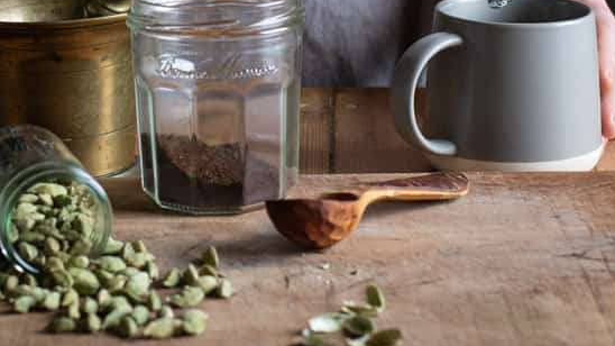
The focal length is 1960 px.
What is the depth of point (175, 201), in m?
1.019
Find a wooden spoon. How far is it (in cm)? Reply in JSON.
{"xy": [351, 206], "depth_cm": 96.5}
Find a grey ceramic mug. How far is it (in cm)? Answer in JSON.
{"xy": [504, 87], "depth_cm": 102.5}
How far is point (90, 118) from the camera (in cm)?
105.0
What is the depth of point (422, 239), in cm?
97.3
